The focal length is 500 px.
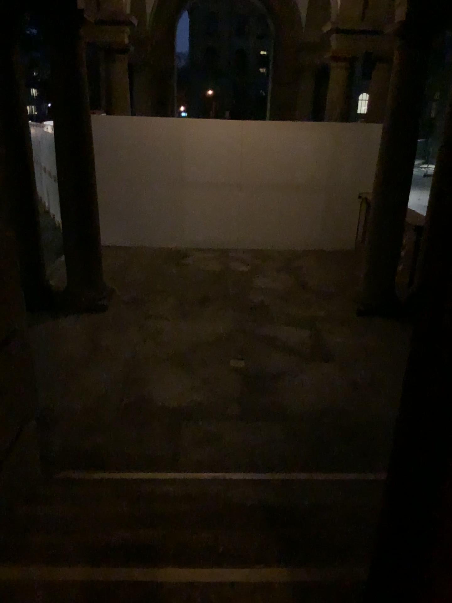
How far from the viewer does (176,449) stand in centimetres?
354

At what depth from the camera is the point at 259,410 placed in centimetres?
409

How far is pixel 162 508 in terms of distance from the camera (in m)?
2.47

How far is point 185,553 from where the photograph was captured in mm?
1918

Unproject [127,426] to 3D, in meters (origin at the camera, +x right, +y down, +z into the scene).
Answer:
(-0.75, 1.00, 3.81)

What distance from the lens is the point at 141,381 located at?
4.44 meters

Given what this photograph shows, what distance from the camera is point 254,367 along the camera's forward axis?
4.74m

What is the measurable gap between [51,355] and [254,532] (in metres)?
3.25

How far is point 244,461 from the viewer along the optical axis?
3.41 m

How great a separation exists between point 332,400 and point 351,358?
2.74ft

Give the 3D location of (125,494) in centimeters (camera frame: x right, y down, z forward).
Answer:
(-54, 108, 270)

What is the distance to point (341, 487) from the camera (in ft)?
9.64

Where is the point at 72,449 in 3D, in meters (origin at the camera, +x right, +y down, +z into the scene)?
(-1.06, 1.08, 3.46)

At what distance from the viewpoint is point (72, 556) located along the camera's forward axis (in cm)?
191
